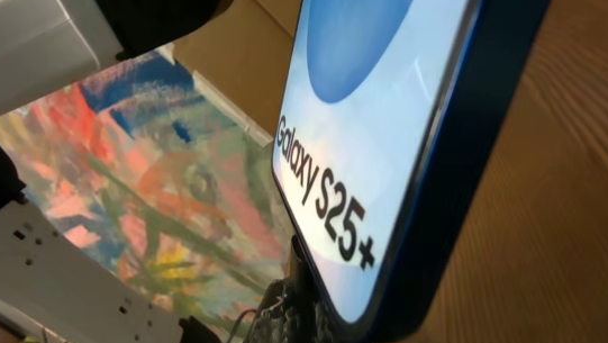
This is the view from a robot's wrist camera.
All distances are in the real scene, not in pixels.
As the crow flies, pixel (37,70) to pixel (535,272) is 38.8 centimeters.
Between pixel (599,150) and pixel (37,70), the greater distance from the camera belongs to pixel (599,150).
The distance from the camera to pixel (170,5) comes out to 17.3 centimeters.
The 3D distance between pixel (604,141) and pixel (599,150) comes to 1.2 centimeters.
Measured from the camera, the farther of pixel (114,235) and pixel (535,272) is pixel (114,235).
